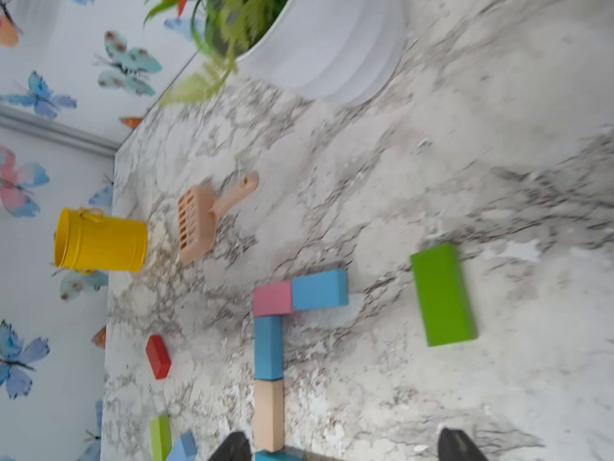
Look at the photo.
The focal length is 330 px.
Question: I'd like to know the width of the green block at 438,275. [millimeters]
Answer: 30

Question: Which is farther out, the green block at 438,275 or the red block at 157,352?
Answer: red block

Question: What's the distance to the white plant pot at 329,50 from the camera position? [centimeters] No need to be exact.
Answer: 22

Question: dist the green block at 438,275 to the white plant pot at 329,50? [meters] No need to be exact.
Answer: 0.16

